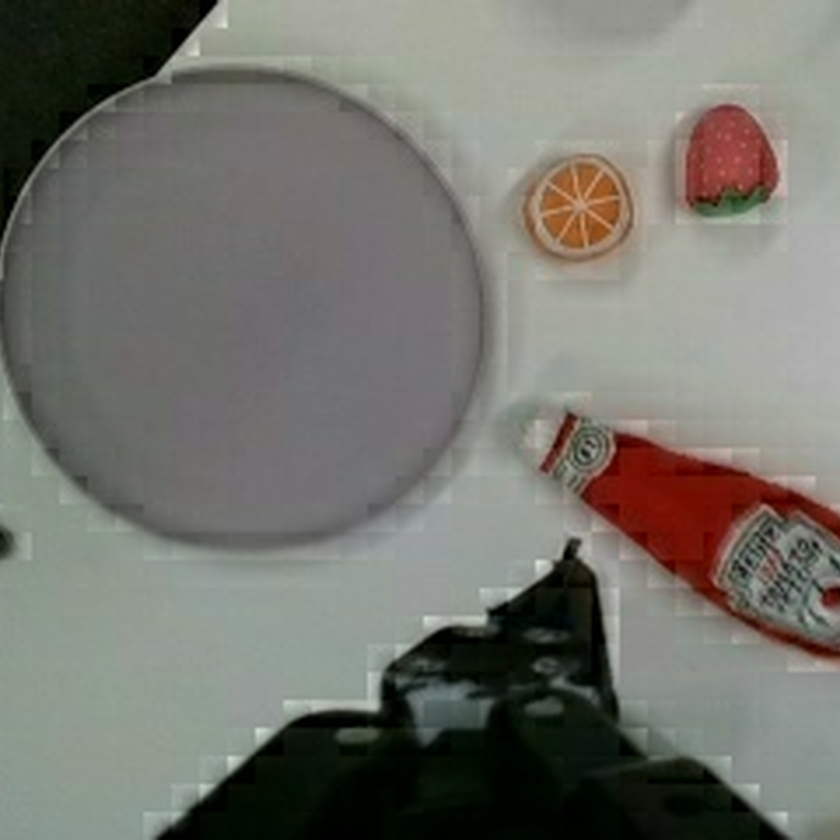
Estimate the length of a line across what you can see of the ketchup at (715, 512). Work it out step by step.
True span ≈ 6.0 cm
Edge pixels: (684, 580), (736, 469)
Span in pixels = √((736 − 684)² + (580 − 469)²) = 123 px
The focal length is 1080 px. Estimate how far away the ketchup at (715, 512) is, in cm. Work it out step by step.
Depth = focal length × true span / span in pixels = 1080 × 6.0 / 123 = 52.7 cm
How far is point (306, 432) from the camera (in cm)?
52.1
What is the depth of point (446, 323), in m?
0.524
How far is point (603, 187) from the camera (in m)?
0.540
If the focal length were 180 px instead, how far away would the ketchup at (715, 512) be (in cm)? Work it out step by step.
Depth = focal length × true span / span in pixels = 180 × 6.0 / 123 = 8.8 cm
